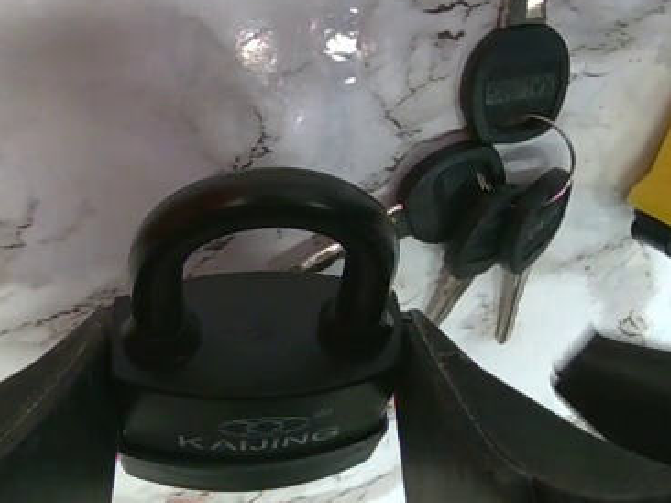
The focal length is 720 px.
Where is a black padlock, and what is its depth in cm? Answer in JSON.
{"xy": [252, 379], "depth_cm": 11.9}
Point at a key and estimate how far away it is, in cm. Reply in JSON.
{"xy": [517, 68], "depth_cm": 16.7}
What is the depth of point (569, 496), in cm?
5.1
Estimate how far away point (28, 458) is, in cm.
8.6
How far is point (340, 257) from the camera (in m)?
0.182
